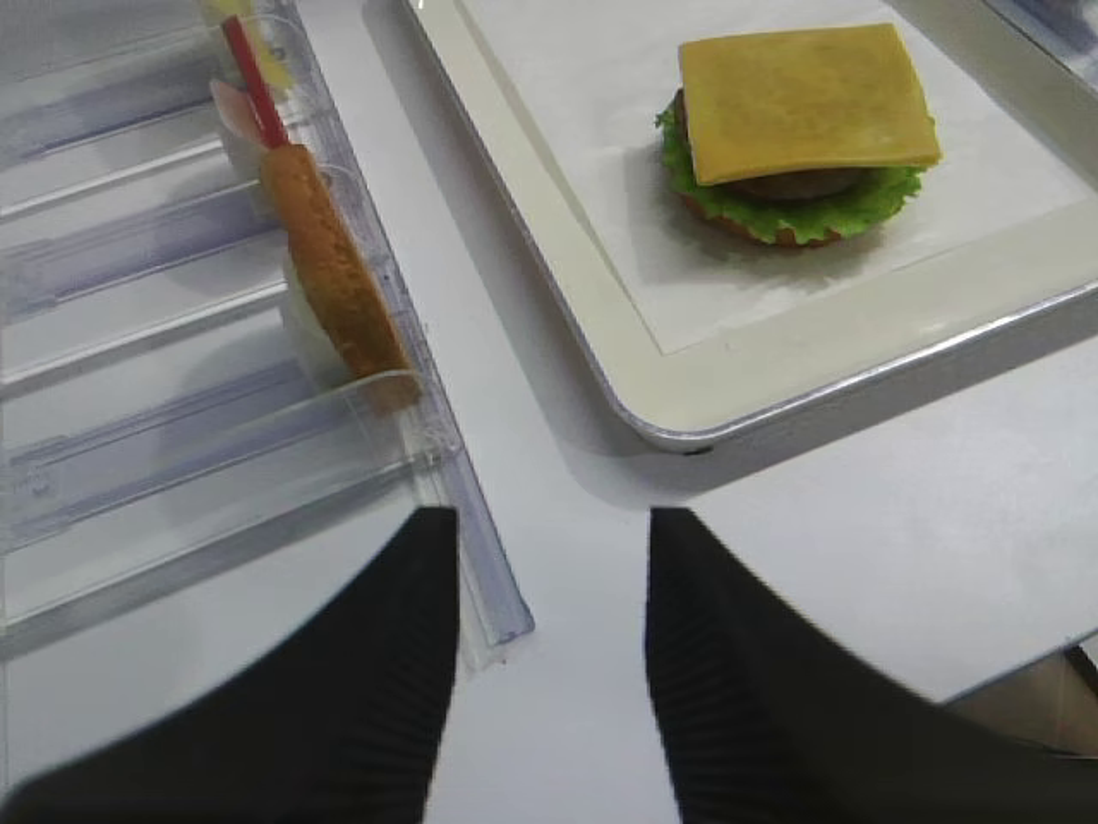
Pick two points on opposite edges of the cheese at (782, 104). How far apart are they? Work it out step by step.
True size ≈ 9.2 cm
Edges: (688, 113), (922, 92)
Size in the image = √((922 - 688)² + (113 - 92)²) = 235 px
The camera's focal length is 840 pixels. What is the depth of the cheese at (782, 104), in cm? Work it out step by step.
Distance = focal length · true size / size in the image = 840 · 9.2 / 235 = 32.9 cm
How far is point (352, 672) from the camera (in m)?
0.075
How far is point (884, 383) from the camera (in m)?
0.323
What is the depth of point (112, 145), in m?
0.436
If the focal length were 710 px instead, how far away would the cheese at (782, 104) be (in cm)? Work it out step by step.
Distance = focal length · true size / size in the image = 710 · 9.2 / 235 = 27.8 cm
